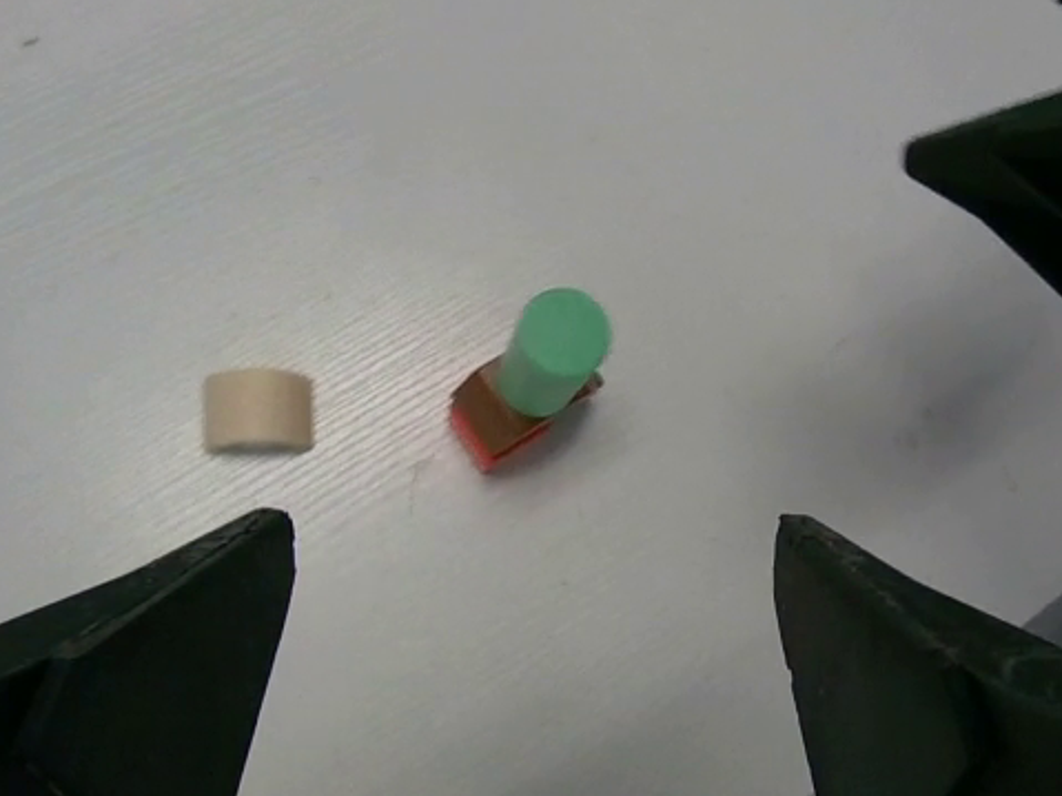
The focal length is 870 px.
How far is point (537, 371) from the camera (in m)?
0.273
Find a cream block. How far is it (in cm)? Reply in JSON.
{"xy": [260, 409], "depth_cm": 34.0}
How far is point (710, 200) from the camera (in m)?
0.411
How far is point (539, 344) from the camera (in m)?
0.267
